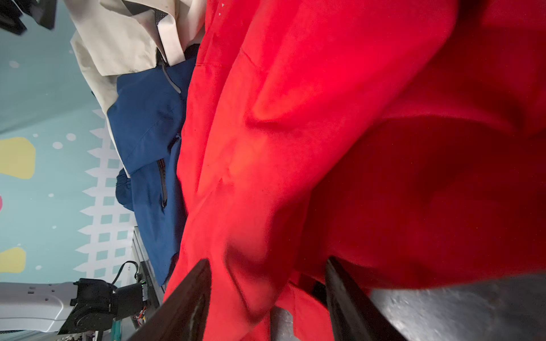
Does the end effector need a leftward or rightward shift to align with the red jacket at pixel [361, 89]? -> Right, I think.
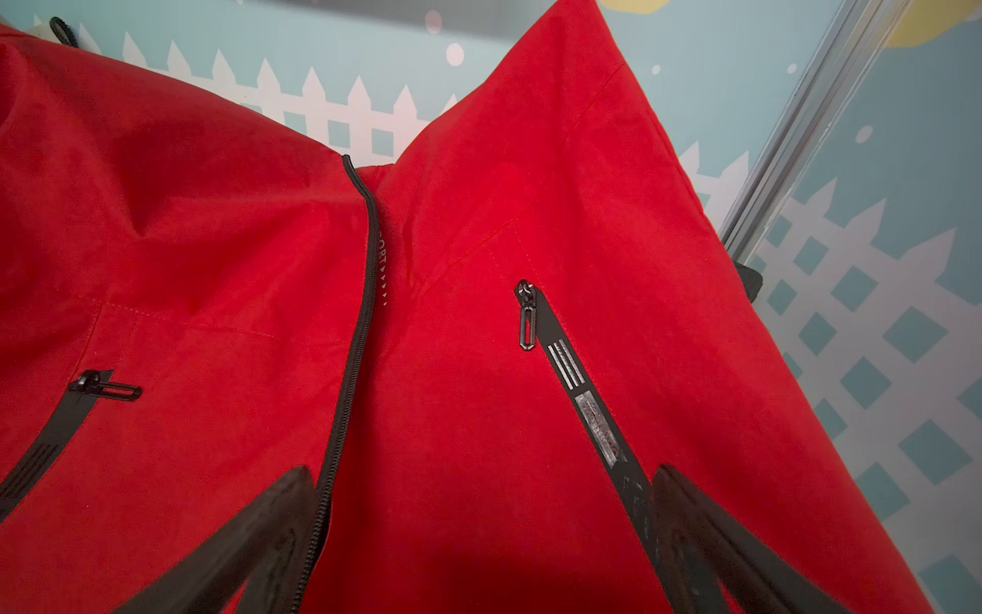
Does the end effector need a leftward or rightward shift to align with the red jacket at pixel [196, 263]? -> Left, I think.
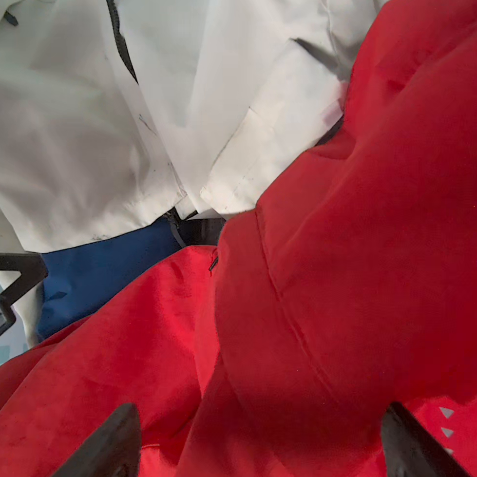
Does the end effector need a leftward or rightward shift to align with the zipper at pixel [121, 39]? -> Left, I think.
